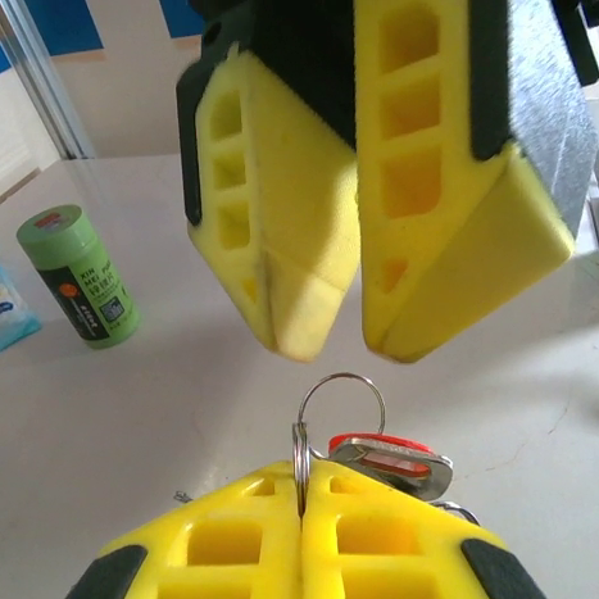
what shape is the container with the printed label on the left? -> It's a cylinder with a round lid.
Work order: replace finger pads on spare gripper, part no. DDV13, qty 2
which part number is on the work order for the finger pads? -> The part number on the work order is DDV13.
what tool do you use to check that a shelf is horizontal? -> a spirit level
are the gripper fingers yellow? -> Yes, the gripper fingers are yellow.
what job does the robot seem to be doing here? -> It looks like a set of keys on a ring is being handed from one gripper to another.
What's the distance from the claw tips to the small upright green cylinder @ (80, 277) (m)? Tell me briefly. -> The small upright green cylinder @ (80, 277) is located 0.318 metres from the end effector's fingertips.
